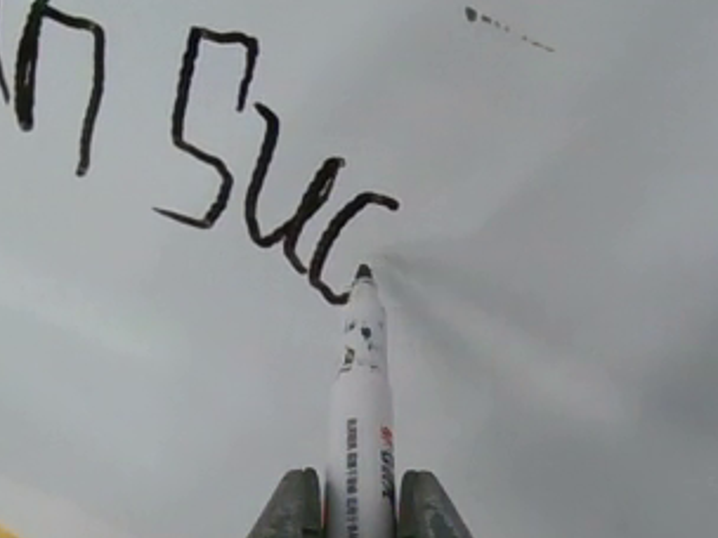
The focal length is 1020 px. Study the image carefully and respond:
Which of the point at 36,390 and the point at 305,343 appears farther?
the point at 36,390

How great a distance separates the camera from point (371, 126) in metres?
0.178

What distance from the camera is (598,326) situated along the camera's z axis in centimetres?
18.0

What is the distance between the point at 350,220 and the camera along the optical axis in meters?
0.192

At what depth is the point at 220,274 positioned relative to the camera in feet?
0.714

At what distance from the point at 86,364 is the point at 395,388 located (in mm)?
91

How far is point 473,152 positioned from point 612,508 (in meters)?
0.082

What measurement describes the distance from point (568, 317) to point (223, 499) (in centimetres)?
12.6

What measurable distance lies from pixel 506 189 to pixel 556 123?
0.62 inches

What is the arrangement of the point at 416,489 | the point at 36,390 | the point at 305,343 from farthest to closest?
the point at 36,390
the point at 305,343
the point at 416,489

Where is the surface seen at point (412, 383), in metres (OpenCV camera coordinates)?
(0.011, 0.024, 0.209)

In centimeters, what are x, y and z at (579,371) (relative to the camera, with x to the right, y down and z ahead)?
(4.1, 1.9, 18.8)

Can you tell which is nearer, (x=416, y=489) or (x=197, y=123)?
(x=416, y=489)

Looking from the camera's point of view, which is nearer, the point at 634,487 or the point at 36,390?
the point at 634,487

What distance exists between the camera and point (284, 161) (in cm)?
19.2

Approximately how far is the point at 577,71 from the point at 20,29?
11.1 cm

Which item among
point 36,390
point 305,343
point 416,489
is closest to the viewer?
point 416,489

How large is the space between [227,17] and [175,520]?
0.523 ft

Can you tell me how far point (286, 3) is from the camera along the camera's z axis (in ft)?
0.563

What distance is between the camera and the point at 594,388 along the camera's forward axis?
0.188 metres

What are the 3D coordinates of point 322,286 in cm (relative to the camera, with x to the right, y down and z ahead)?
(-0.7, 0.4, 20.6)

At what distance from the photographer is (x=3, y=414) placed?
29.6 cm

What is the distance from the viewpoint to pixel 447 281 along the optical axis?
0.621 ft
